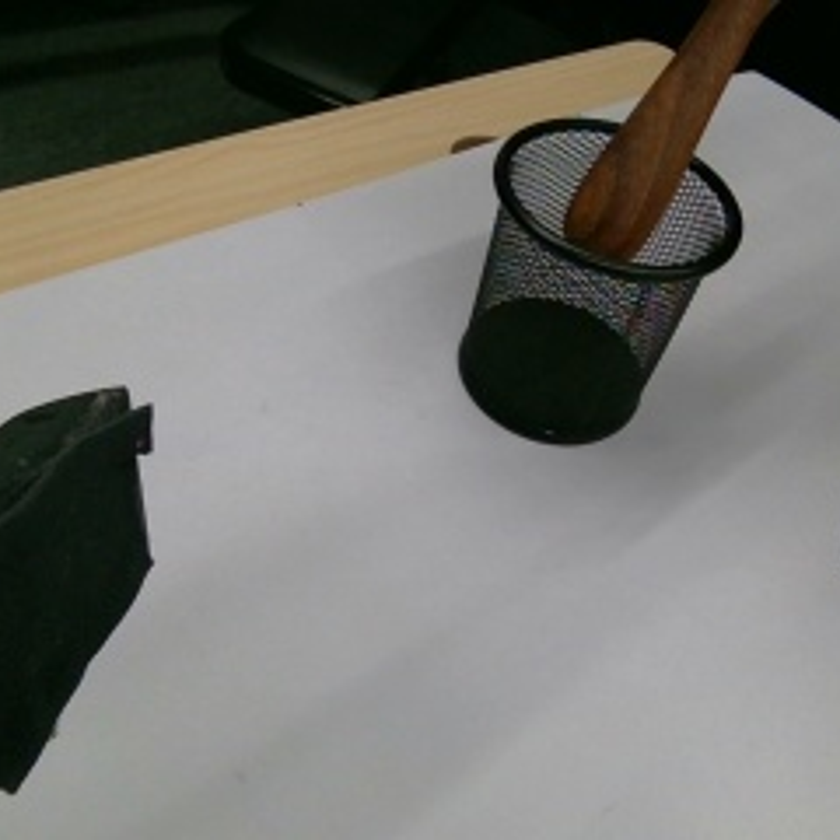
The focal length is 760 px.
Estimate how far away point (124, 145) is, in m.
1.45
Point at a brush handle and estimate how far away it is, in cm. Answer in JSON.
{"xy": [659, 124], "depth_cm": 24.7}
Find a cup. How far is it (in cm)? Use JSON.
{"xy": [600, 288], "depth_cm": 25.3}
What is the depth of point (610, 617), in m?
0.27
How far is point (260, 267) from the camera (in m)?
0.36
